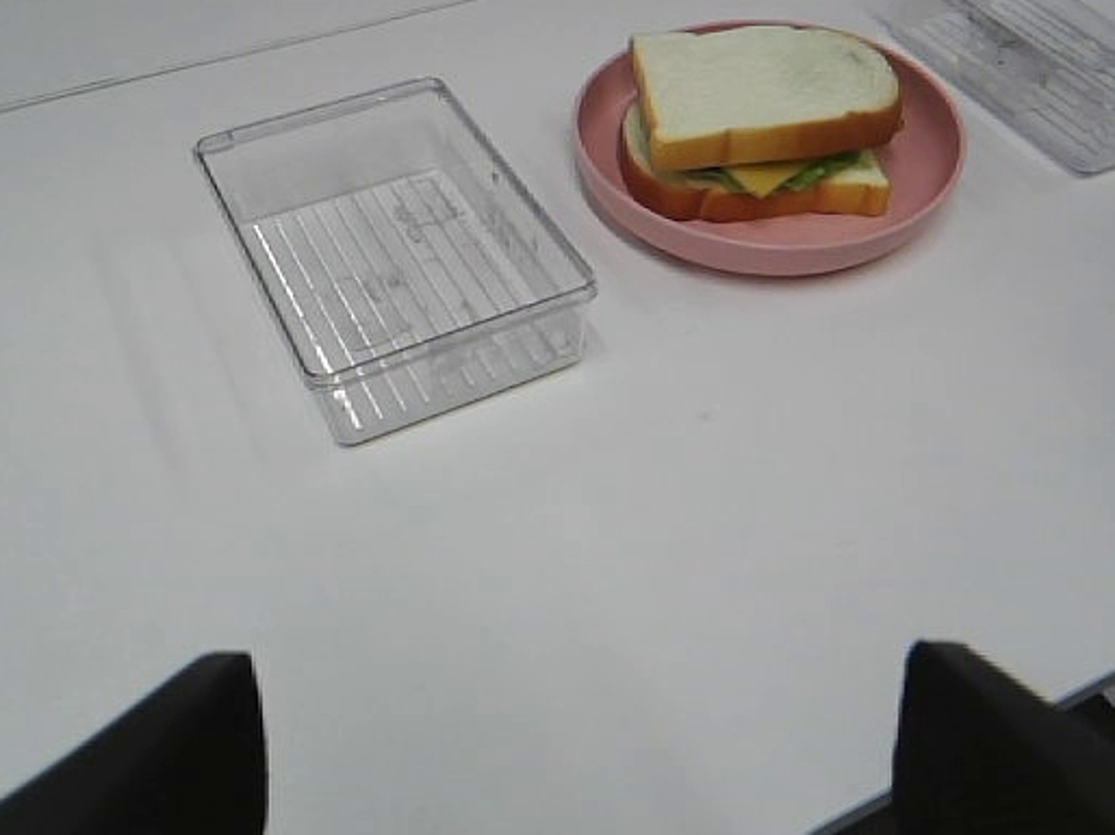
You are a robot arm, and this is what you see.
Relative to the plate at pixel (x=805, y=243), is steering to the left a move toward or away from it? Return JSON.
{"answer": "away from"}
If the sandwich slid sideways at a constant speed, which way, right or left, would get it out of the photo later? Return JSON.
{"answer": "left"}
